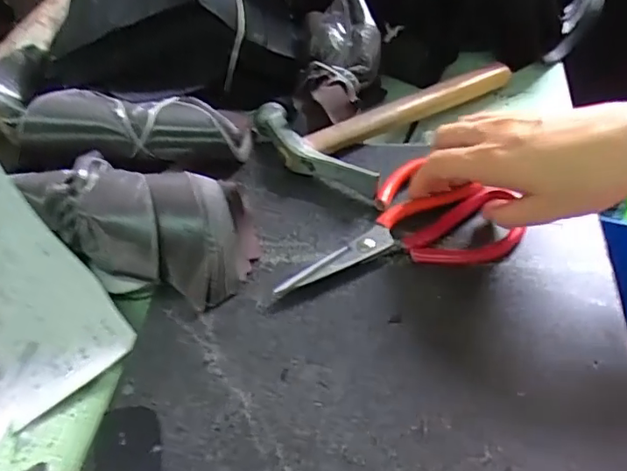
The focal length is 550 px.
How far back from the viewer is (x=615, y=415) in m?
0.29

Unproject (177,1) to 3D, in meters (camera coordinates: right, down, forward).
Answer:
(-0.112, -0.192, 0.453)

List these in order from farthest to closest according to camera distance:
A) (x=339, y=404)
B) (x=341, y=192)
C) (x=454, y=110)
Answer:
1. (x=454, y=110)
2. (x=341, y=192)
3. (x=339, y=404)

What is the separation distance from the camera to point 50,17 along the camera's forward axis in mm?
569

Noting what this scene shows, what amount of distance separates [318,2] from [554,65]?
0.799ft

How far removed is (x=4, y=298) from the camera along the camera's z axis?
1.273 feet

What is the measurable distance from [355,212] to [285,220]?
52mm

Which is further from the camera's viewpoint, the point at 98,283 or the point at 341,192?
the point at 341,192

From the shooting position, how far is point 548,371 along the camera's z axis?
0.31m

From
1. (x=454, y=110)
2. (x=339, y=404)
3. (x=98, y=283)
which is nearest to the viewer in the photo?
(x=339, y=404)

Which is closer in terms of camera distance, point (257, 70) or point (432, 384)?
point (432, 384)

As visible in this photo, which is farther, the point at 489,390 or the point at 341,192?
the point at 341,192

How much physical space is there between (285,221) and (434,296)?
125 millimetres

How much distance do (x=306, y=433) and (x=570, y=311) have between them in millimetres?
176

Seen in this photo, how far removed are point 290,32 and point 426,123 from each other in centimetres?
15.0

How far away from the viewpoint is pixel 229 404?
0.32m

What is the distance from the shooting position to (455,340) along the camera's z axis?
33.1 cm

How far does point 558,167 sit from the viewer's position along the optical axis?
305 millimetres

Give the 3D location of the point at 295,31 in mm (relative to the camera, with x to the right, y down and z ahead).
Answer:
(-17, -189, 511)

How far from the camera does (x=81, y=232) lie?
1.248 ft

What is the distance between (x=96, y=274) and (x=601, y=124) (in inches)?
13.11

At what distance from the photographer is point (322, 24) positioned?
48.7cm

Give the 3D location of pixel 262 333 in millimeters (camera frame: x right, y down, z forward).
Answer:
(-32, 62, 349)
